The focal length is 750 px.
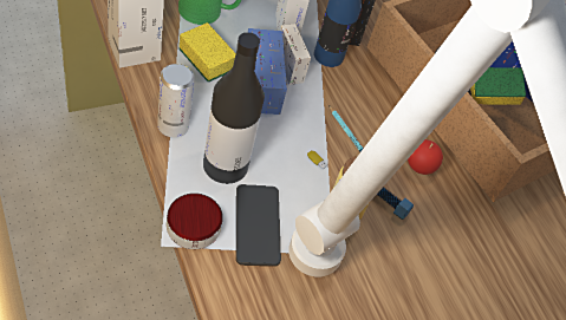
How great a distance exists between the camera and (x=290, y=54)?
4.431 feet

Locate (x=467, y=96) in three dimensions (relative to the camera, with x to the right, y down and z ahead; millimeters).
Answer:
(319, -110, 1277)

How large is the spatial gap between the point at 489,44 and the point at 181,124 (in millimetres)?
672

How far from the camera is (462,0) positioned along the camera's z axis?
4.942 feet

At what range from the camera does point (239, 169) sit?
1.211 m

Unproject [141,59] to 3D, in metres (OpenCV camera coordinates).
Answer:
(-0.252, -0.179, 1.343)

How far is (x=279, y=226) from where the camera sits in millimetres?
1198

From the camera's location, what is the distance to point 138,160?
86.49 inches

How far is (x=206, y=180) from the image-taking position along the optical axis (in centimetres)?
123.5

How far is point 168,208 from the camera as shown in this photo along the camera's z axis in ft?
3.913

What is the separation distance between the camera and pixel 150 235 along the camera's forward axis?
2.064 meters

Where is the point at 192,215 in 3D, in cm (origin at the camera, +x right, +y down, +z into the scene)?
(-13.8, 8.4, 115.2)

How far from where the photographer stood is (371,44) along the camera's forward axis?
145.8 cm
